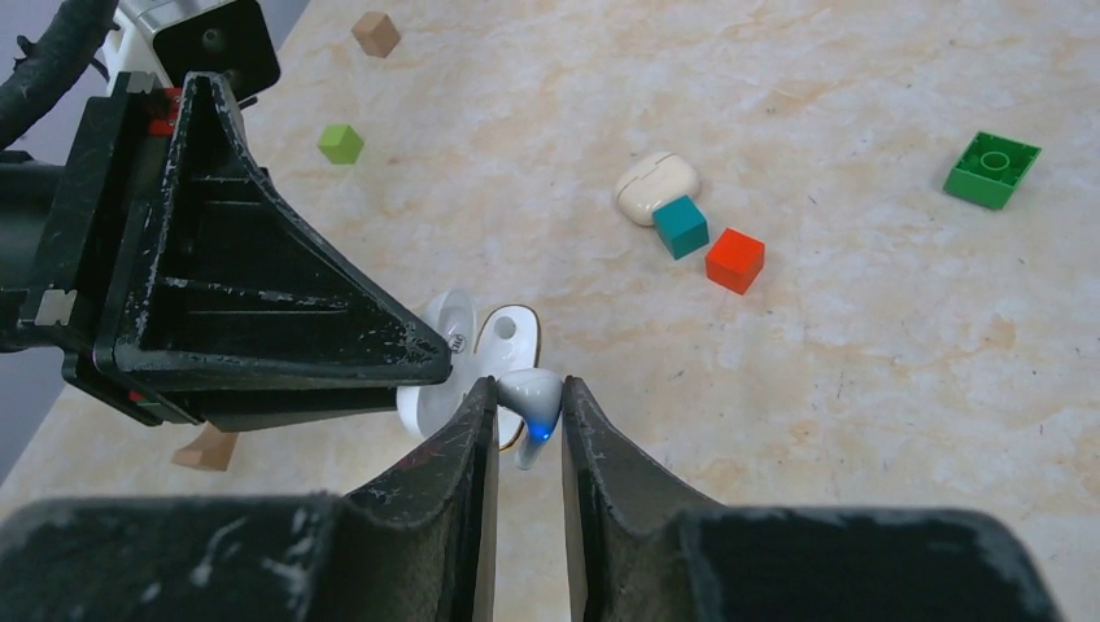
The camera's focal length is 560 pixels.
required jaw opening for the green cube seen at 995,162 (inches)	1.3
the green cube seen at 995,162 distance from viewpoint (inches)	12.4
